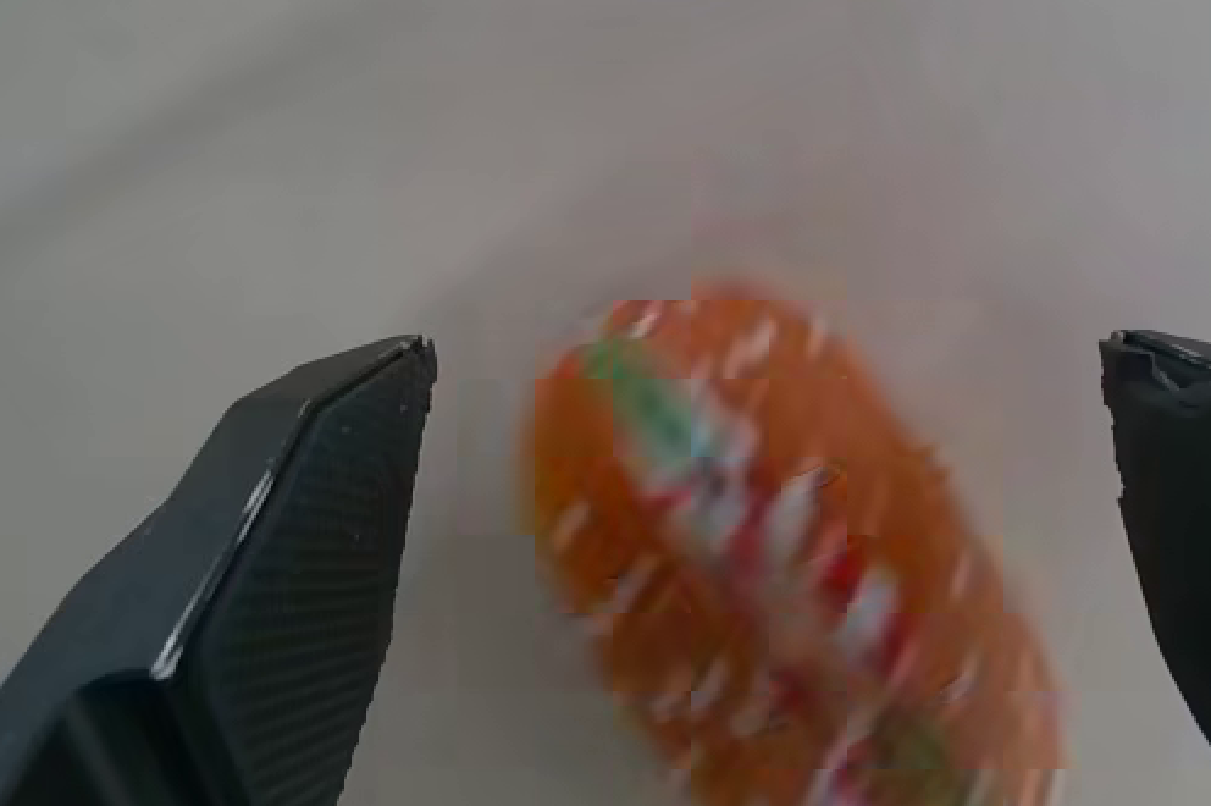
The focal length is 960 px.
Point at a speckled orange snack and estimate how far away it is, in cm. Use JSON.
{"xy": [775, 565], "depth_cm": 9.8}
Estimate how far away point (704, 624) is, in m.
0.10
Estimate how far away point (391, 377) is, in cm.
9.0
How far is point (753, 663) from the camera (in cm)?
9.8
